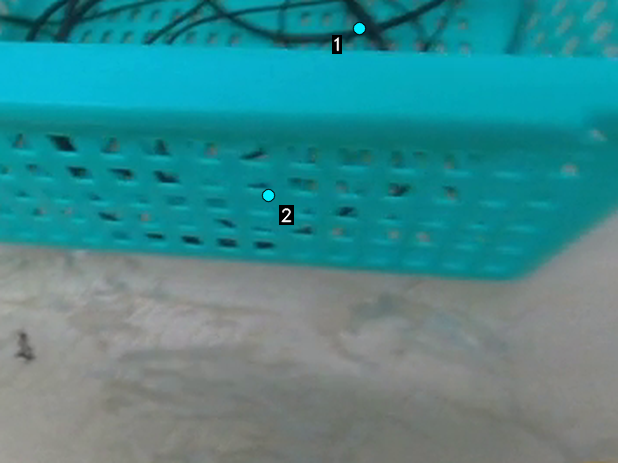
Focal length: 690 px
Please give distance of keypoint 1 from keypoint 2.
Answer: 13.7 cm.
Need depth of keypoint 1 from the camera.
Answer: 27.7 cm.
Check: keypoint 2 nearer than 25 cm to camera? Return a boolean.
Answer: True
